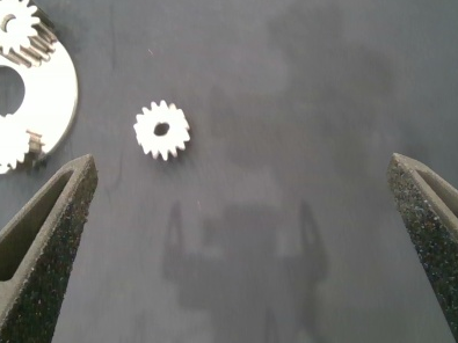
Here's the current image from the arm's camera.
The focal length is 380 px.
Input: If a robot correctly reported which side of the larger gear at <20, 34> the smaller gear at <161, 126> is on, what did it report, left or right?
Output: Right
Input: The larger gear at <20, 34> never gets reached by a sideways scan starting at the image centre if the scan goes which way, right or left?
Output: Right
